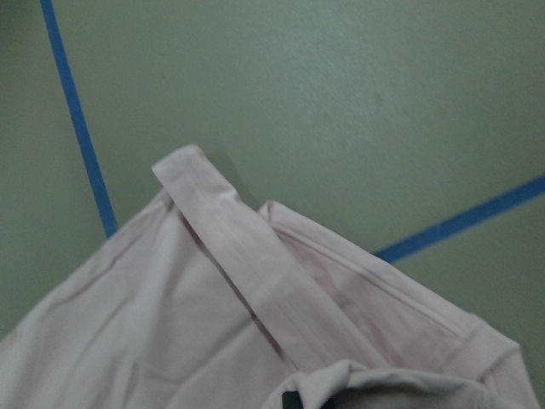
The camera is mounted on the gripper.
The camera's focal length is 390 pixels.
* **estimated depth of pixel (196, 205):** 25 centimeters.
* **depth to pixel (389, 337):** 22 centimeters.
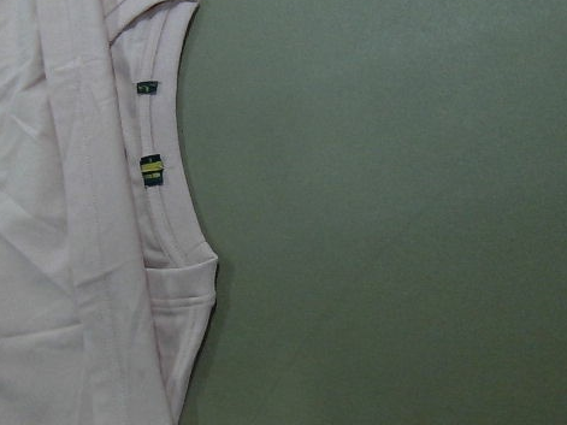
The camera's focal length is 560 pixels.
* **estimated depth of pixel (179, 266):** 30 centimeters.
* **depth to pixel (436, 225):** 28 centimeters.
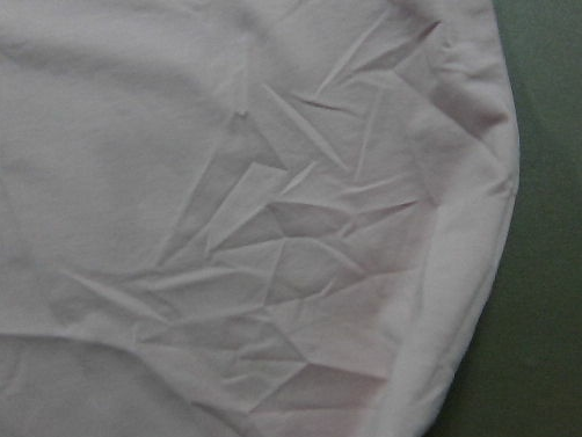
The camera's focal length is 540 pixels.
* **estimated depth of pixel (328, 124):** 22 centimeters.
* **depth to pixel (259, 45):** 23 centimeters.
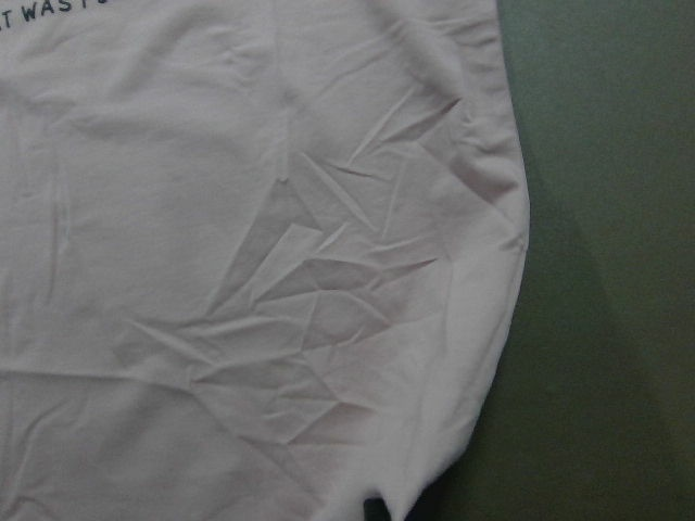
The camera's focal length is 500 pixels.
* **estimated depth of pixel (203, 484):** 22 centimeters.
* **depth to pixel (245, 148):** 24 centimeters.
